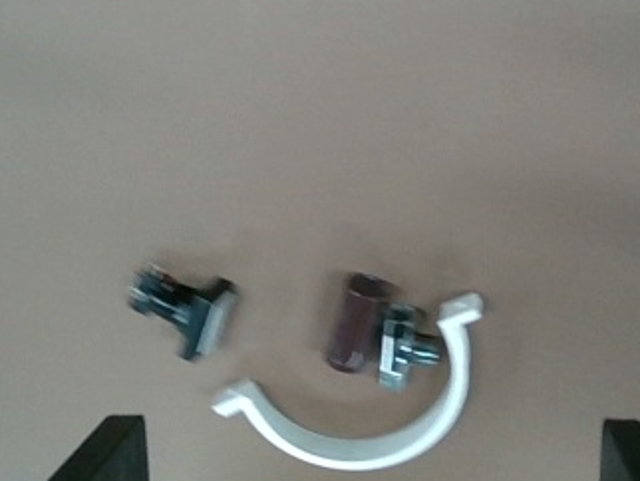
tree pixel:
Not in frame
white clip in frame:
True
